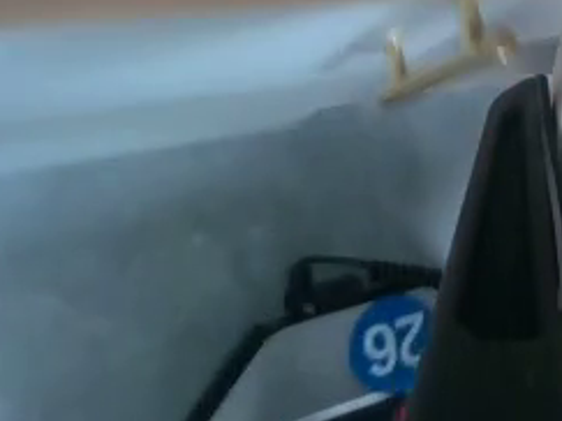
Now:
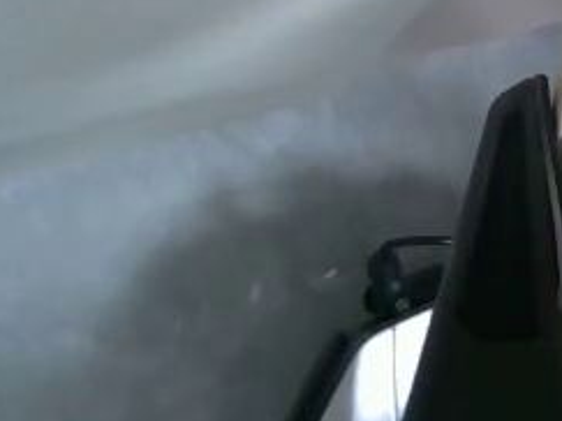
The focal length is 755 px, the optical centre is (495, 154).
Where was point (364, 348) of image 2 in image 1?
[272, 338]
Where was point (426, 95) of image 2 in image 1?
[369, 133]
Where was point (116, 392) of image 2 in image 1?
[76, 348]
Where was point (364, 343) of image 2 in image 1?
[273, 334]
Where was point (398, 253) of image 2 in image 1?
[313, 267]
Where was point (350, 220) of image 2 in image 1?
[289, 230]
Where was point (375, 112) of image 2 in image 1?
[324, 142]
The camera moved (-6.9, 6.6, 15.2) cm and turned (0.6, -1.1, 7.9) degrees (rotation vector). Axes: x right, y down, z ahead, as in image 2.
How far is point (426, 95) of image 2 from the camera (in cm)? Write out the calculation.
Same point in image 1: (369, 133)
Lens distortion: small
Without the rotation = (369, 133) rotated by (-0.6, 1.1, -7.9) degrees = (383, 157)
Disparity in y = 157 - 95 = 62 px
Pixels from centre = 157 - 154 = 3 px
Depth = (focal length * move down - pixels from centre * move ahead) / disparity = (755 * 6.6 - 3 * 15.2) / 62 = (4983 - 45.6) / 62 = 4937.4 / 62 = 79.6 cm
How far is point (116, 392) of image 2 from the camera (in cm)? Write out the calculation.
Same point in image 1: (76, 348)
Lens distortion: small
Without the rotation = (76, 348) rotated by (-0.6, 1.1, -7.9) degrees = (124, 409)
Disparity in y = 409 - 392 = 17 px
Pixels from centre = 409 - 154 = 255 px
Depth = (focal length * move down - pixels from centre * move ahead) / disparity = (755 * 6.6 - 255 * 15.2) / 17 = (4983 - 3876) / 17 = 1107 / 17 = 65.1 cm
